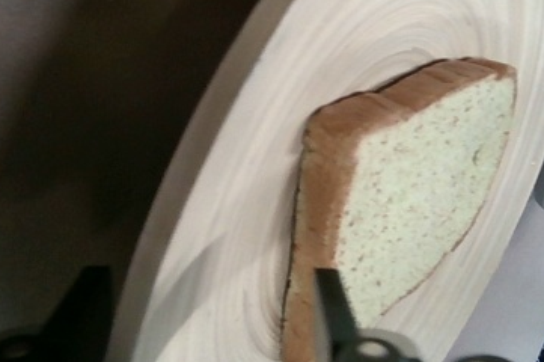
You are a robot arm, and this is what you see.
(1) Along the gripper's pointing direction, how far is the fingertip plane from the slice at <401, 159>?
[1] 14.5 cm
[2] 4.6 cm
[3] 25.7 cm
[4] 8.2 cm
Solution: [2] 4.6 cm
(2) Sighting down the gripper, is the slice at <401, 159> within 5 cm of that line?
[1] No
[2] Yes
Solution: [1] No
